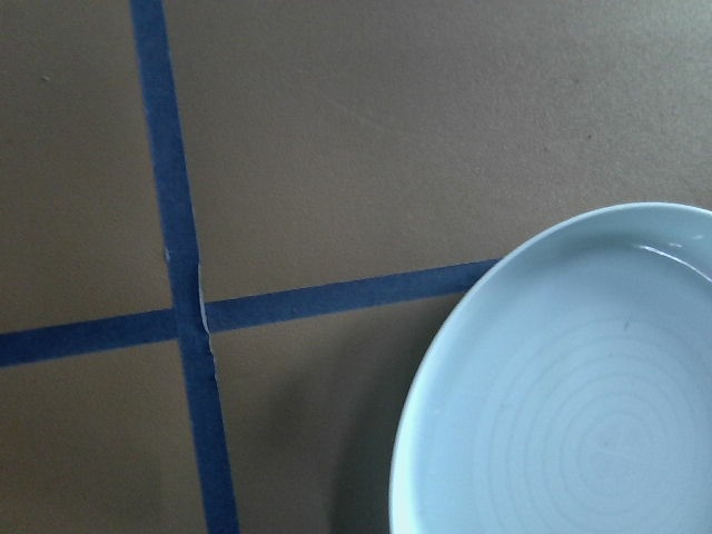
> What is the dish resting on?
The dish is resting on a brown surface marked with strips of blue tape, covering part of one strip.
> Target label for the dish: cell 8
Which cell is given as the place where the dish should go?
The dish should go in cell 8.
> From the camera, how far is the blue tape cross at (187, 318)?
That's 18 cm.
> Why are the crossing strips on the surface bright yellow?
They aren't yellow; they are blue.
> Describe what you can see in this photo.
A brownish surface is divided by blue strips that cross each other. A pale, round, shallow dish sits at the lower right, partly cut off by the edge of the photo. The dish looks empty and has faint circular rings on its inside.
